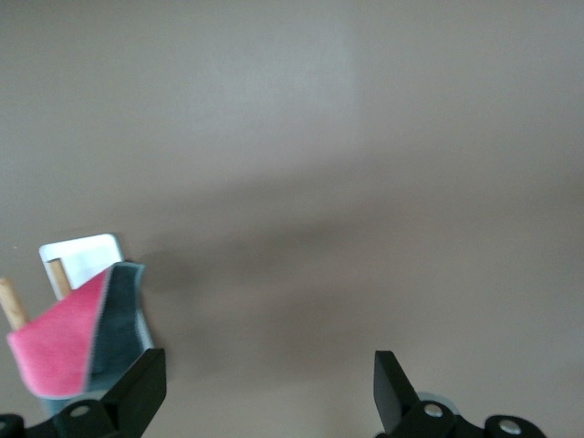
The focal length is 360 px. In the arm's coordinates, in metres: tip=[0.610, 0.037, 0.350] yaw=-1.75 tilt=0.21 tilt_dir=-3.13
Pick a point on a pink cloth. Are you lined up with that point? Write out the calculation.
Pink cloth: at (51, 347)
Where the gripper would land: (276, 194)
Error right in the image ≈ -0.274 m
Error up in the image ≈ -0.150 m
Image right, in the arm's axes = (cos(yaw), sin(yaw)) = (cos(-1.75), sin(-1.75)) = (-0.178, -0.984)
Image up, in the arm's axes = (-sin(yaw), cos(yaw)) = (0.984, -0.178)
Move = error right × image right + error up × image up = -0.274 × (-0.178, -0.984) + (-0.150) × (0.984, -0.178) = (-0.099, 0.296) m
New position = tip + move = (0.610, 0.037) + (-0.099, 0.296) = (0.511, 0.333) m
Distance to move = √((-0.099)² + 0.296²) = 0.312 m
Lined up (within 0.02 m)? 0.312 ≥ 0.02, so no
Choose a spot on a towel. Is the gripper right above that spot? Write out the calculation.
Towel: at (76, 350)
Where the gripper would land: (276, 194)
Error right in the image ≈ -0.251 m
Error up in the image ≈ -0.162 m
Image right, in the arm's axes = (cos(yaw), sin(yaw)) = (cos(-1.75), sin(-1.75)) = (-0.178, -0.984)
Image up, in the arm's axes = (-sin(yaw), cos(yaw)) = (0.984, -0.178)
Move = error right × image right + error up × image up = -0.251 × (-0.178, -0.984) + (-0.162) × (0.984, -0.178) = (-0.115, 0.276) m
New position = tip + move = (0.610, 0.037) + (-0.115, 0.276) = (0.495, 0.313) m
Distance to move = √((-0.115)² + 0.276²) = 0.299 m
Lined up (within 0.02 m)? 0.299 ≥ 0.02, so no
